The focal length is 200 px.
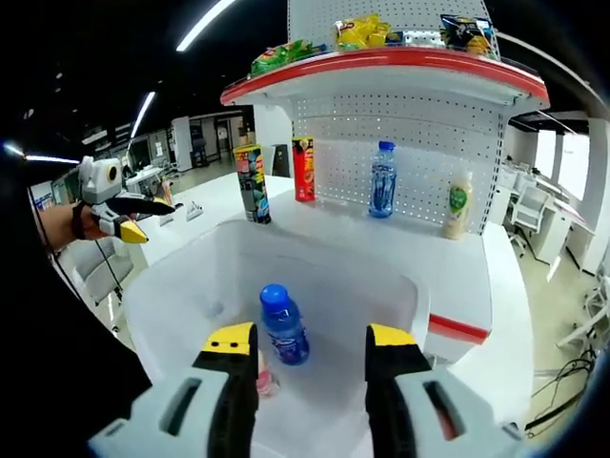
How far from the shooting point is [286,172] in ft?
10.517

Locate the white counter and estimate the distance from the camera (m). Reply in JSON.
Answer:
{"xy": [467, 277], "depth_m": 0.305}

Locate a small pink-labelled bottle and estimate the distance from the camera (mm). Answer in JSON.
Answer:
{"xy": [264, 380], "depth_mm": 240}

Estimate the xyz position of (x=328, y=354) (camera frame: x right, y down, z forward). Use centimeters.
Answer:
(3.0, 25.6, 35.3)

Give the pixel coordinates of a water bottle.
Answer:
(382,179)

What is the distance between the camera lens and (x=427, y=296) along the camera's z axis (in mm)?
209

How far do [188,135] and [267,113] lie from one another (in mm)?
4425

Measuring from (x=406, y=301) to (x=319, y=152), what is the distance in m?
0.575

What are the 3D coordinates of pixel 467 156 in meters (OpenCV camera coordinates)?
(0.405, -0.193, 0.389)

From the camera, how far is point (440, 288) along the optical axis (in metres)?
0.293

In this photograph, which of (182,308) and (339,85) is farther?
(339,85)

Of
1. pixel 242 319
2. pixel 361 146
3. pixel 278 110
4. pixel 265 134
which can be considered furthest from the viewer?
pixel 265 134

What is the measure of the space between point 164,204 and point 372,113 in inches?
22.41

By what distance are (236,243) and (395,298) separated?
331 millimetres

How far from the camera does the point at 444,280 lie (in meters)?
0.310

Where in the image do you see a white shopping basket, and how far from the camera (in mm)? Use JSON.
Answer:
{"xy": [181, 277], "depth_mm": 326}

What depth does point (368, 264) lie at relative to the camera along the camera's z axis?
27.6 centimetres

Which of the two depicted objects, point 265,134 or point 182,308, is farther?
point 265,134

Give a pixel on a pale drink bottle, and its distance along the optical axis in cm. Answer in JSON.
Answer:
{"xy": [457, 206], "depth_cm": 38.2}

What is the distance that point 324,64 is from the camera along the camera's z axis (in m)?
0.244

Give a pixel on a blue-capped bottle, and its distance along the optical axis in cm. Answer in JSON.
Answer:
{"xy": [281, 326], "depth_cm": 26.7}

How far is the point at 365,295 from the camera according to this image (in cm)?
28.8

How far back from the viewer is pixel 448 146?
16.26 inches
